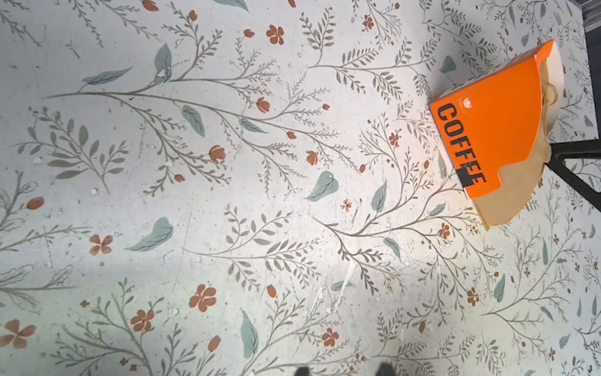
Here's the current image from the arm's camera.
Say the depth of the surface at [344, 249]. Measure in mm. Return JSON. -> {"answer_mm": 300}
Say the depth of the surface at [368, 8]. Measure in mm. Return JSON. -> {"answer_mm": 350}
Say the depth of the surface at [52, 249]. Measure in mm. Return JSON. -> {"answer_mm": 216}
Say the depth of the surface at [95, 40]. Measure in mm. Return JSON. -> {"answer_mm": 240}
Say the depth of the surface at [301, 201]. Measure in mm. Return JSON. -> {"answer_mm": 288}
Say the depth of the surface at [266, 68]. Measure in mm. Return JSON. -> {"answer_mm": 291}
